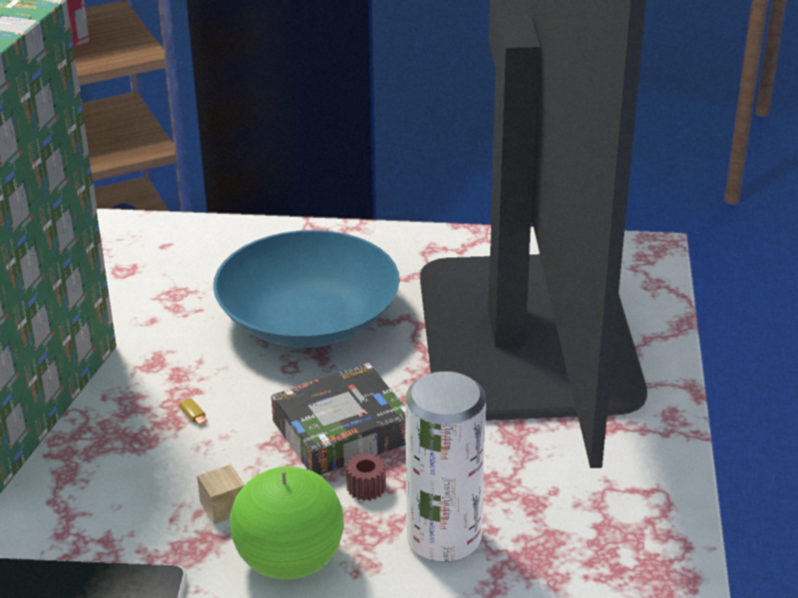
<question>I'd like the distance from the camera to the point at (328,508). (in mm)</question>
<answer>about 1013 millimetres</answer>
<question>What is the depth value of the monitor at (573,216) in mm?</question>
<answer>about 973 millimetres</answer>
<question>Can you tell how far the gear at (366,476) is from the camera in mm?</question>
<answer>about 1094 millimetres</answer>
